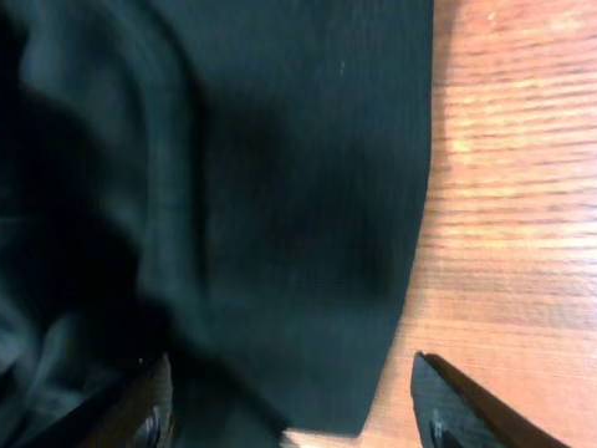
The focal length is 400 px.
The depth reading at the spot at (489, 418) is 62mm.
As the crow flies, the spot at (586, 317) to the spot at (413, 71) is 84mm.
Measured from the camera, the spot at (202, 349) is 155mm away.
